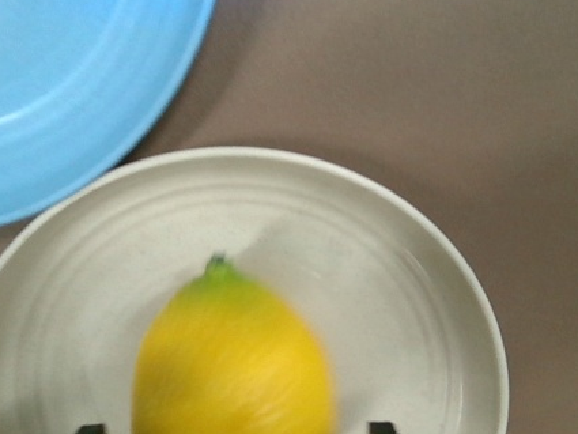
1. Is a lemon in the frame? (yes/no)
yes
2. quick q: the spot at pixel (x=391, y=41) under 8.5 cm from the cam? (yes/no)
no
